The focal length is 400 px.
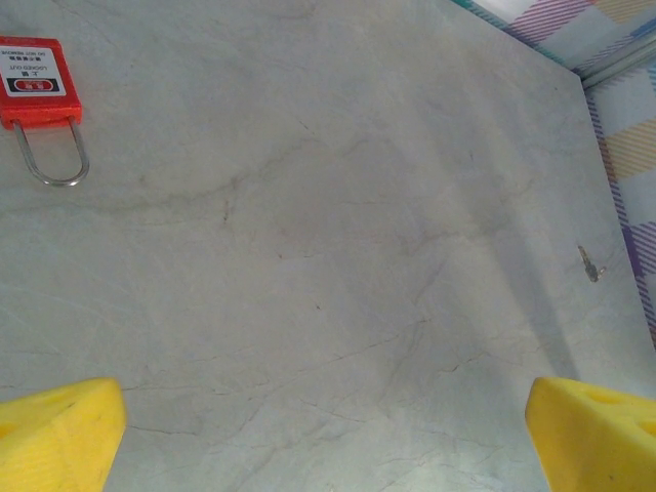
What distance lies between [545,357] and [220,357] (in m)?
0.37

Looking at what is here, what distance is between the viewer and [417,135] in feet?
1.38

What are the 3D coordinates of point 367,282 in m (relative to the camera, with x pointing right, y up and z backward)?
(0.038, -0.029, -0.335)

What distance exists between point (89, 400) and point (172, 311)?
0.566ft

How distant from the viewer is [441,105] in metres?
0.46

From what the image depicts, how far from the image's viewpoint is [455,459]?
337mm

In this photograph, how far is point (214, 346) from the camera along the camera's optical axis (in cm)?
25.5

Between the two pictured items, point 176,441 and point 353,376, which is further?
point 353,376

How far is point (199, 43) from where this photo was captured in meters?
0.31

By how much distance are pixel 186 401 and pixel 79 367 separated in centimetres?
6.1

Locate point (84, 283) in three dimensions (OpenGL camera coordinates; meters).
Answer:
(-0.134, -0.020, -0.226)

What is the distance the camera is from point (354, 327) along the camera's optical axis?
316 millimetres

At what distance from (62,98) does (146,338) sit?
14.5 cm

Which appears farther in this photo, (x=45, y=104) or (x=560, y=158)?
(x=560, y=158)

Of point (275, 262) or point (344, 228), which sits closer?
point (275, 262)

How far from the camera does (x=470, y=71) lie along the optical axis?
0.52 m

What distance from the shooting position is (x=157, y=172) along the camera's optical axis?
0.867 ft
